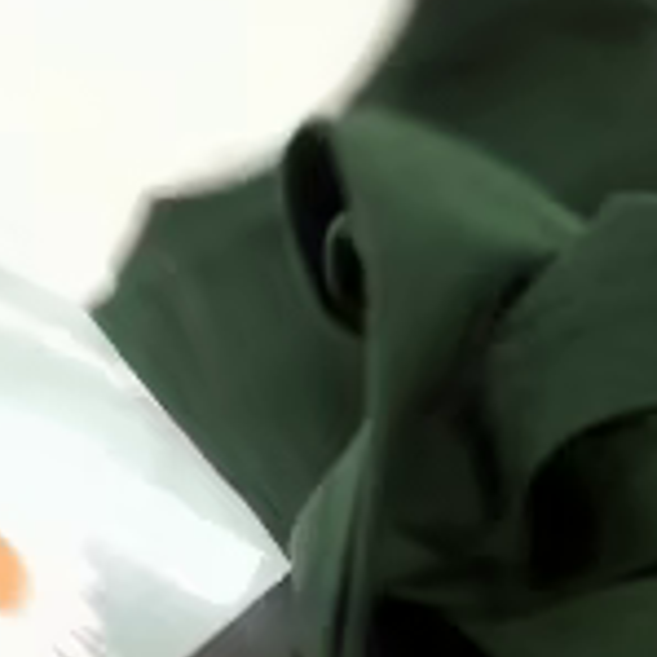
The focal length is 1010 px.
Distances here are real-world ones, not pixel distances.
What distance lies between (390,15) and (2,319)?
0.209 m

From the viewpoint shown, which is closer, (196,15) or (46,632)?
(196,15)

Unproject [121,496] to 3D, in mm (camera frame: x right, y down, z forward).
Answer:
(-82, 67, 397)

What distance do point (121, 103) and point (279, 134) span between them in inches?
2.70

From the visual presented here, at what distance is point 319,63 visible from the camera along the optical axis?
31.5cm

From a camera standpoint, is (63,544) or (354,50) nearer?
(354,50)

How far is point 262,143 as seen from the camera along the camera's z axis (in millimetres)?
331

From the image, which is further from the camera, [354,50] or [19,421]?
[19,421]

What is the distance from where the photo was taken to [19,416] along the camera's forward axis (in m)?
0.420

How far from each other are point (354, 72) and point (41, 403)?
19.4 centimetres

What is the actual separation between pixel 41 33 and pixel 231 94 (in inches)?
3.45

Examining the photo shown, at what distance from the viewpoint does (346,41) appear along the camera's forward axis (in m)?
0.309

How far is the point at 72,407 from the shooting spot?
0.402 metres

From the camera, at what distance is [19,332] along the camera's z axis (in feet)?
1.346

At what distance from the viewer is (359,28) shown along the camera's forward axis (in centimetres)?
30.5

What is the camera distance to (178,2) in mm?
339

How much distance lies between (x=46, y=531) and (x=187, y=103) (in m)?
0.194

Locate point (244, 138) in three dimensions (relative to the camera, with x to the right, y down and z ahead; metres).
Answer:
(-0.027, -0.062, 0.335)

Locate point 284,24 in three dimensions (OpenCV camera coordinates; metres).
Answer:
(-0.014, -0.093, 0.319)

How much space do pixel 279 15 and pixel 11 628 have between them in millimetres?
296

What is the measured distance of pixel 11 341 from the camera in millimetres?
414
